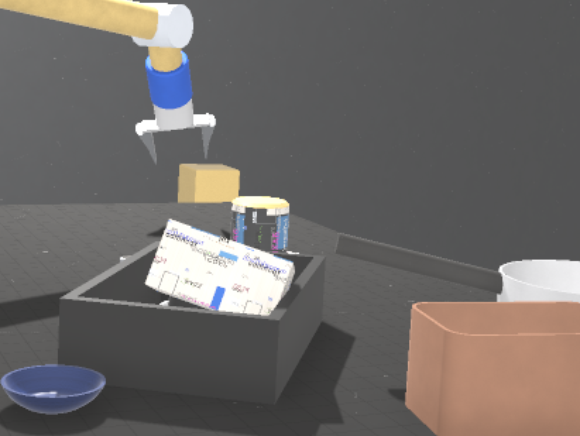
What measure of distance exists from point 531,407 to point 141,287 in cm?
46.3

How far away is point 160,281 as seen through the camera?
3.314ft

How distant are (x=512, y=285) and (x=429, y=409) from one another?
0.669 feet

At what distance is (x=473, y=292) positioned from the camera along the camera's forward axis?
1.427 metres

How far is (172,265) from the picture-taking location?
1.012 meters

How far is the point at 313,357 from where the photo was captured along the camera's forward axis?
42.98 inches

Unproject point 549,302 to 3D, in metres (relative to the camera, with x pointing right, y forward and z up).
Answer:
(0.238, 0.999, -0.077)

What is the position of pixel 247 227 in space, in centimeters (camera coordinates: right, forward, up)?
(-5.4, 135.9, -1.2)

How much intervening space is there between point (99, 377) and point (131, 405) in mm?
37

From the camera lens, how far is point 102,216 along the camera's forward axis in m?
1.848

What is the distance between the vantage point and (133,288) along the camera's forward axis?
45.01 inches

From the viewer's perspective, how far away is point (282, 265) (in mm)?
1009

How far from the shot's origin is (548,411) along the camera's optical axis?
895 mm
